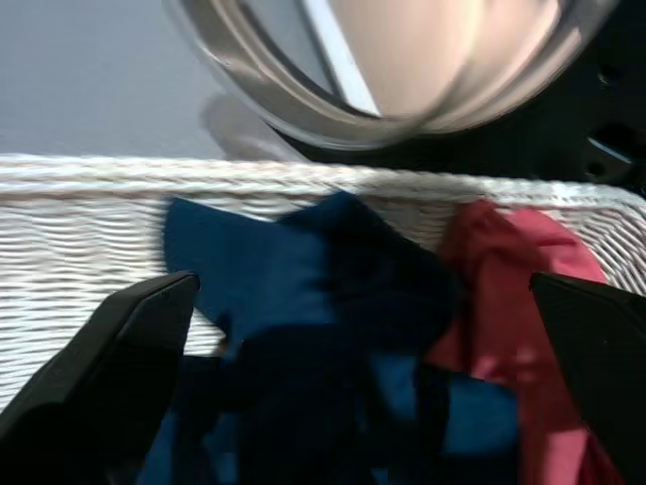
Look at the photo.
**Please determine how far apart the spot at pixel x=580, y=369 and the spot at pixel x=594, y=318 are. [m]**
roughly 0.013 m

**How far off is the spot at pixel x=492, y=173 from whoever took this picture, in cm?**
roughly 23.7 cm

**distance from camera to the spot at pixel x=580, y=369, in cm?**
roughly 8.8 cm

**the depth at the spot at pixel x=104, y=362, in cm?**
roughly 6.9 cm

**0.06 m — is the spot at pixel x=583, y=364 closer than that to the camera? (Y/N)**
N

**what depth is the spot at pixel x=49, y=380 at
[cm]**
roughly 6.4 cm

